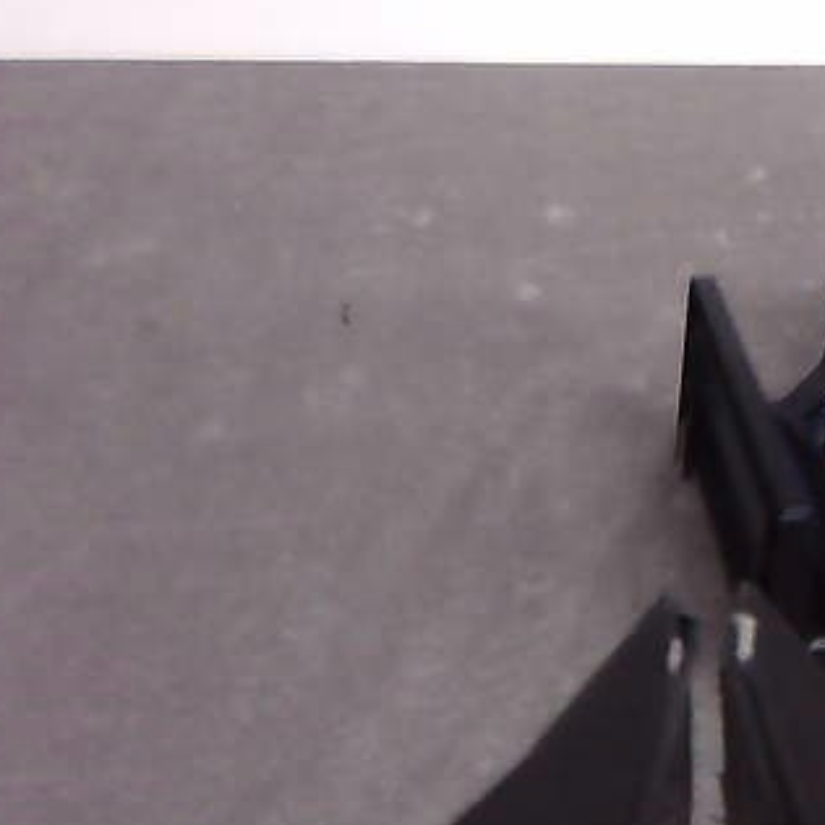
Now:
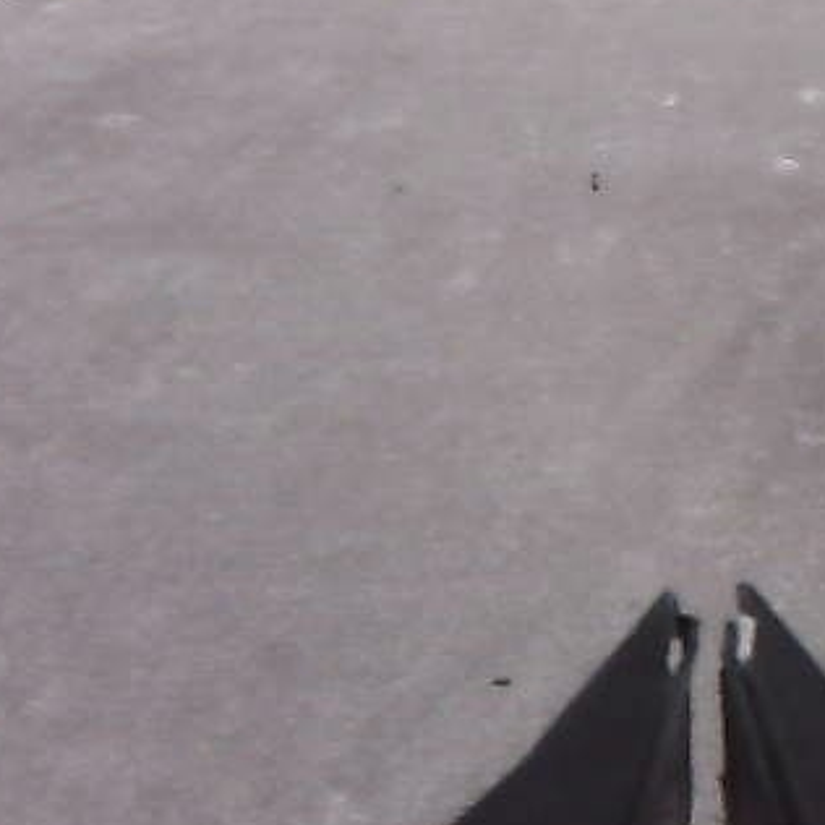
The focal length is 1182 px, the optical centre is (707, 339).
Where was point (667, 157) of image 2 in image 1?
[416, 286]
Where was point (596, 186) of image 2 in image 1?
[346, 320]
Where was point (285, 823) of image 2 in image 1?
out of view
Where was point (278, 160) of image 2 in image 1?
[25, 295]
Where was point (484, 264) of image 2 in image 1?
[232, 412]
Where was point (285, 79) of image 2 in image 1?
[34, 196]
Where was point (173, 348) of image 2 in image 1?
out of view
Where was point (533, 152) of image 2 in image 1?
[287, 281]
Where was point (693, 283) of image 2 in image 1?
[432, 426]
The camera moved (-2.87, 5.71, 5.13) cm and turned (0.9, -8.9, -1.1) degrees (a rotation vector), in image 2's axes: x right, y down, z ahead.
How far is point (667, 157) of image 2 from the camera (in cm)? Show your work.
In image 1: (416, 286)
Lens distortion: small
Without the rotation = (416, 286) rotated by (-0.9, 8.9, 1.1) degrees = (606, 302)
Parallax in y = 302 - 157 = 145 px
Pixels from centre = 302 - 339 = -37 px
Depth = (focal length * move down - pixels from centre * move ahead) / parallax = (1182 * 5.71 - (-37) * 5.13) / 145 = (6749.22 - (-189.81)) / 145 = 6939.03 / 145 = 47.9 cm
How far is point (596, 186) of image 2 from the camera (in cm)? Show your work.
In image 1: (346, 320)
Lens distortion: small
Without the rotation = (346, 320) rotated by (-0.9, 8.9, 1.1) degrees = (539, 334)
Parallax in y = 334 - 186 = 148 px
Pixels from centre = 334 - 339 = -5 px
Depth = (focal length * move down - pixels from centre * move ahead) / parallax = (1182 * 5.71 - (-5) * 5.13) / 148 = (6749.22 - (-25.65)) / 148 = 6774.87 / 148 = 45.8 cm
